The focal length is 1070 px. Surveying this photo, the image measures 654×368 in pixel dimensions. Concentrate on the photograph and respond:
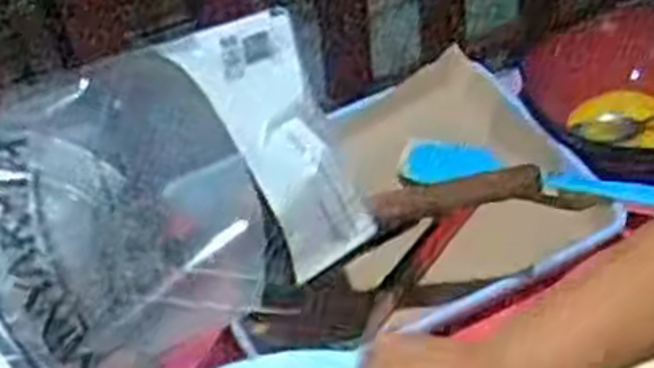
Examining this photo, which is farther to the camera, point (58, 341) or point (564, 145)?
point (564, 145)

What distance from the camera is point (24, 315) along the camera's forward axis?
67.7 cm

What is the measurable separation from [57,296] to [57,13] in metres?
0.56

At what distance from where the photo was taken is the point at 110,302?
698 mm

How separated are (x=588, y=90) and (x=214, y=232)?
413 mm

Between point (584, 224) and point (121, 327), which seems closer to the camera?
point (121, 327)

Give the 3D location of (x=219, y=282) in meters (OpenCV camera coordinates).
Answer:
(-0.073, 0.066, 0.722)

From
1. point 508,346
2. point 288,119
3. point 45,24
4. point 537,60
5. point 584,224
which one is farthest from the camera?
point 45,24

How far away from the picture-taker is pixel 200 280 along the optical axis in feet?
2.35

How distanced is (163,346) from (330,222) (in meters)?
0.14

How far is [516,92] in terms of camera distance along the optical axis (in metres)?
0.97

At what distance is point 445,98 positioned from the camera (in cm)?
95.3

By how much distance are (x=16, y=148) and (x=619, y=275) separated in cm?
39.2

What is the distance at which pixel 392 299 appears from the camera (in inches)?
32.59

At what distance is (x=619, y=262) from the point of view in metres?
0.51

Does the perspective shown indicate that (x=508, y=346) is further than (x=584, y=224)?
No

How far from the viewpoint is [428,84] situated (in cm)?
94.2

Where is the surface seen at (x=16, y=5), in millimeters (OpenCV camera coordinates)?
(-339, -195, 1182)

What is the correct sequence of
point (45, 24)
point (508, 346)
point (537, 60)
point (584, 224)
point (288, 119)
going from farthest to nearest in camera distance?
1. point (45, 24)
2. point (537, 60)
3. point (584, 224)
4. point (288, 119)
5. point (508, 346)

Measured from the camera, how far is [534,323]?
519 millimetres

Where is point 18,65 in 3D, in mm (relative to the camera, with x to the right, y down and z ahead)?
(-357, -137, 1251)

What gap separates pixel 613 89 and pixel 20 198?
0.53m

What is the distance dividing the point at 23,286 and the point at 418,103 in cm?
40.6
